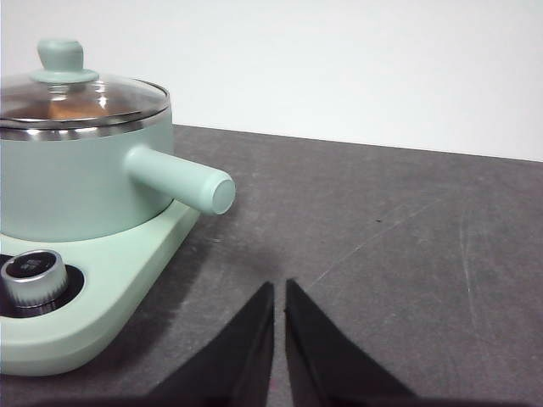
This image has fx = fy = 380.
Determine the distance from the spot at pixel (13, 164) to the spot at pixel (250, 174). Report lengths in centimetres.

Straight line: 33.4 centimetres.

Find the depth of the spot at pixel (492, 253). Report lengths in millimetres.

Looks like 413 millimetres.

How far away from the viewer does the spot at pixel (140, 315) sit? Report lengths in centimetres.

30.3 centimetres from the camera.

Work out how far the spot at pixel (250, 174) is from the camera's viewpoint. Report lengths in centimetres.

Close to 56.2 centimetres.

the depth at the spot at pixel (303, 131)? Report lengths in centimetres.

It's 72.8 centimetres away.

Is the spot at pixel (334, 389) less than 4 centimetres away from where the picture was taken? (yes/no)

no

